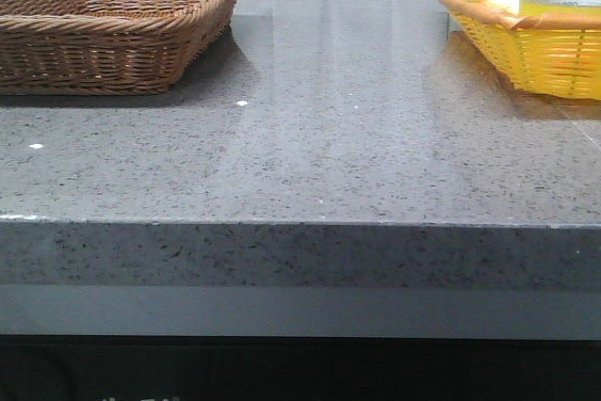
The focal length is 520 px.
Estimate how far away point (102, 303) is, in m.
0.30
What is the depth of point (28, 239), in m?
0.26
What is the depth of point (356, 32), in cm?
86.0
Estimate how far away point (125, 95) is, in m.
0.41
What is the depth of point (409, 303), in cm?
29.4
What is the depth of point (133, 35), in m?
0.36
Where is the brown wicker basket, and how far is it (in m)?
(71, 28), 0.352 m
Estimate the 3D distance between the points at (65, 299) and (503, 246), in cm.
24.0
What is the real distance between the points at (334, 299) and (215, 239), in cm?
8.0
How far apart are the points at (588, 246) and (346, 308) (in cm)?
13.0
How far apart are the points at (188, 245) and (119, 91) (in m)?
0.20
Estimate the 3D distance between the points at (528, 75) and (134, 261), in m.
0.28
